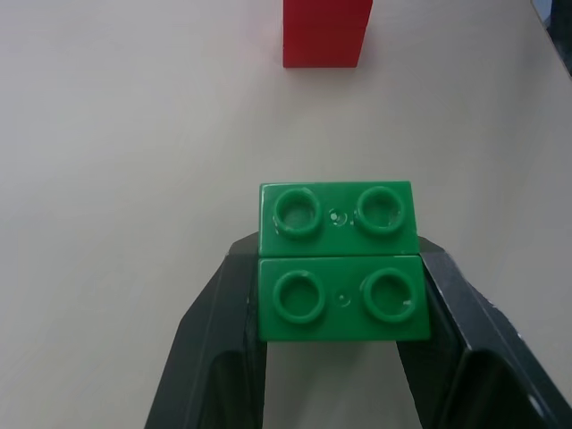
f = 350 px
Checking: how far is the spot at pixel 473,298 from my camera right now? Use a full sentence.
In this image, the depth of the spot at pixel 473,298 is roughly 7 cm.
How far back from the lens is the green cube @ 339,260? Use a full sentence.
The green cube @ 339,260 lies at roughly 7 cm from the camera.
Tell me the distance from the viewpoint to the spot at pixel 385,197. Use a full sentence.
The distance from the camera to the spot at pixel 385,197 is 8 cm.
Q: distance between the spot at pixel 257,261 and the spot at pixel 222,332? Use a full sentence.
The vector from the spot at pixel 257,261 to the spot at pixel 222,332 has a length of 2 cm.
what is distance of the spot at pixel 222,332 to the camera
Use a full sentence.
The spot at pixel 222,332 is at a depth of 6 cm.
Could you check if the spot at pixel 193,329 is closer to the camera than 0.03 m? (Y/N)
N
